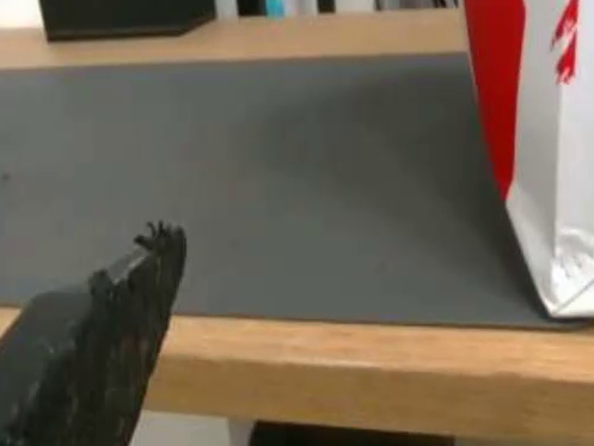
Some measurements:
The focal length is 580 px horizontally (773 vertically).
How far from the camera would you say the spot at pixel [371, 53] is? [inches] 23.9 in
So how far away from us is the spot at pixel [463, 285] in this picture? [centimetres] 26.9 cm
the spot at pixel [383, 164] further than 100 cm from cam no
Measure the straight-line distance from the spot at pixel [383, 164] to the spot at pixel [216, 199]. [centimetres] 10.8 cm
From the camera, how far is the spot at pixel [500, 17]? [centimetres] 24.1 cm
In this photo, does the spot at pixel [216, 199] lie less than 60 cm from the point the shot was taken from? yes
